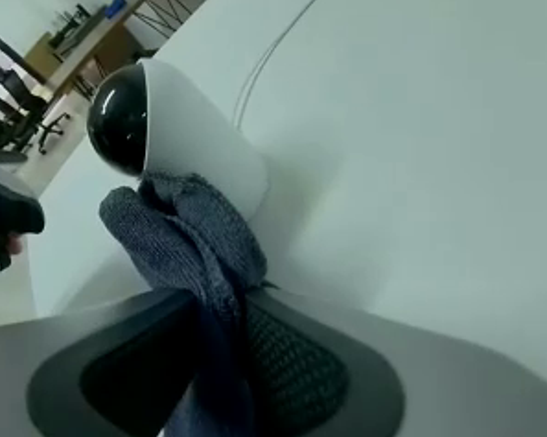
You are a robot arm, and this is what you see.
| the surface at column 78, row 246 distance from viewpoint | 256 millimetres. |
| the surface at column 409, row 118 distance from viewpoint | 157 millimetres. |
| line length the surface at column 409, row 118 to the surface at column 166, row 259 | 154 millimetres. |
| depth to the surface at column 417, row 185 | 143 millimetres. |
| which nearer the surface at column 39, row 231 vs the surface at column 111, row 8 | The surface at column 39, row 231. |
